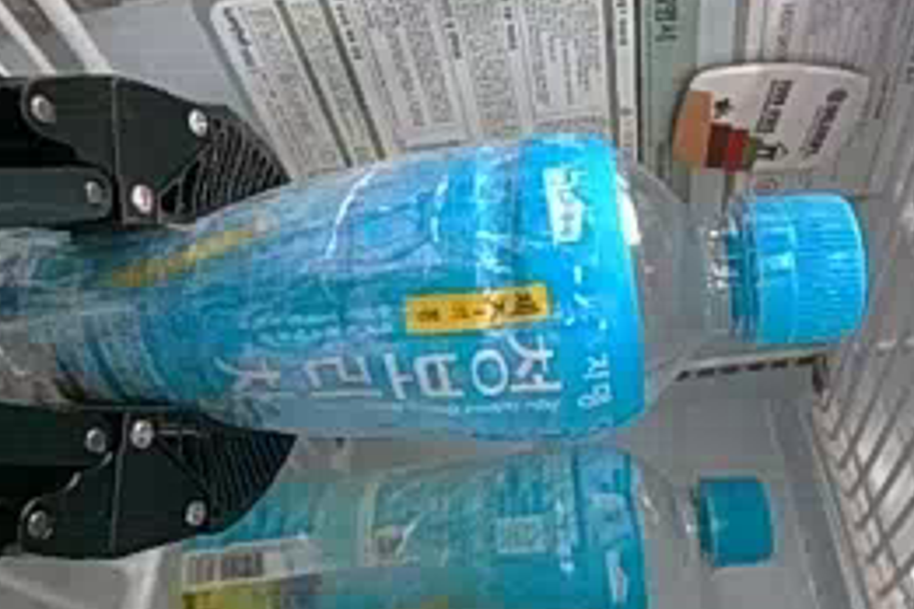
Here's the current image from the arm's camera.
**Question:** Not the length, the width: how wide is the small blue cap near <737, 533>?
**Answer:** 2.2 centimeters

